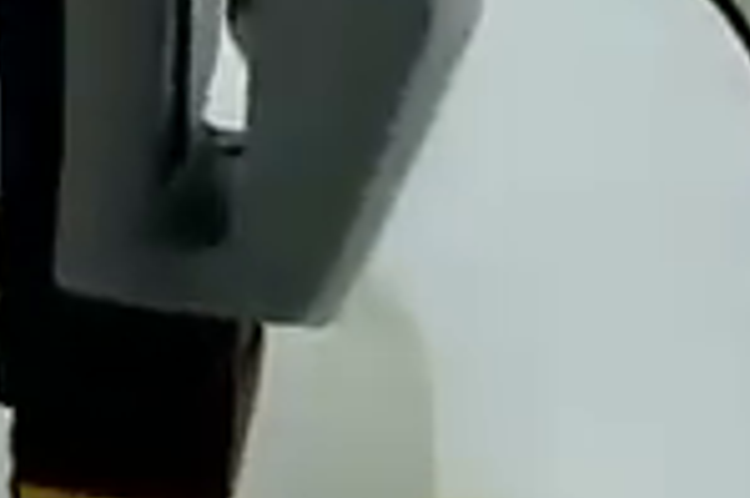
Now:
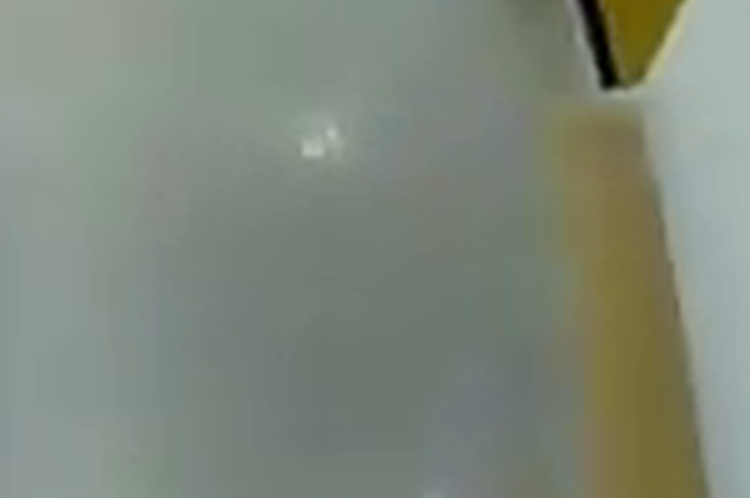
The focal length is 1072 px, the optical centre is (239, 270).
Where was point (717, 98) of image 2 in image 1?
[572, 481]
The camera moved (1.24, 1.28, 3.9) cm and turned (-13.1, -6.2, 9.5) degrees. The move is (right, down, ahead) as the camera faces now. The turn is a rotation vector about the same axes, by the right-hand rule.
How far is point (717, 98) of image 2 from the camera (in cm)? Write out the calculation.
In image 1: (572, 481)
Lens distortion: too large to triangulate
Depth ≈ 18.5 cm
